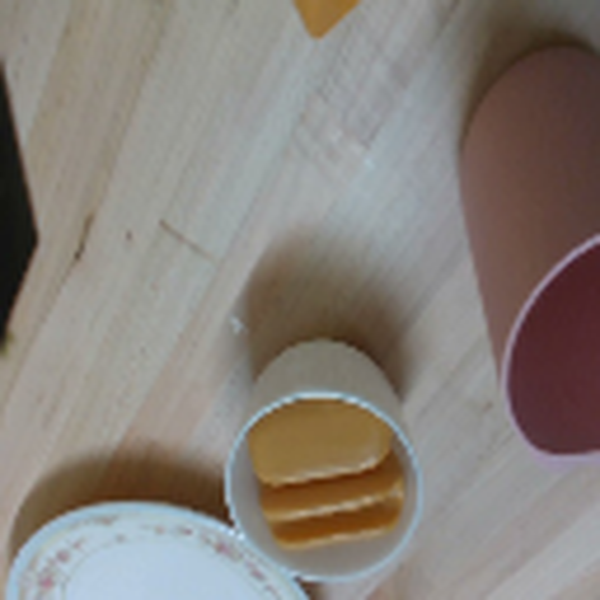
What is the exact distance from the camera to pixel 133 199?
0.956 ft

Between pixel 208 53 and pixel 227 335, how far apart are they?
0.12 meters

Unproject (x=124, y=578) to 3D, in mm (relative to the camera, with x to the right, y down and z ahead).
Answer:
(-129, 154, 427)

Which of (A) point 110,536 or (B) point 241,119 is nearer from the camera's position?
(B) point 241,119

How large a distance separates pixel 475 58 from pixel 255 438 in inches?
7.09

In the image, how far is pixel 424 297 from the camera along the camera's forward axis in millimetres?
308

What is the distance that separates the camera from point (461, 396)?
0.34m

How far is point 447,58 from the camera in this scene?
0.26 m

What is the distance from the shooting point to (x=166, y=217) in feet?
0.97

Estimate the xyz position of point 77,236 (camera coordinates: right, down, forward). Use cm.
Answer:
(-11.6, -2.4, 30.3)

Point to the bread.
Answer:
(330, 11)

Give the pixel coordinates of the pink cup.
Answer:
[550, 260]

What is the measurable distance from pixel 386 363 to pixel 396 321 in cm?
2.2

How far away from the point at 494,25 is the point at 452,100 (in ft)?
0.09

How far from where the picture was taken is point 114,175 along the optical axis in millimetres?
287

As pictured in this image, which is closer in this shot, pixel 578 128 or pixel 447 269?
pixel 578 128

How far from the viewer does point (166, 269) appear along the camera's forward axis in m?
0.31

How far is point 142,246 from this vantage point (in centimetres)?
30.3

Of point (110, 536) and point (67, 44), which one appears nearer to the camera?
point (67, 44)
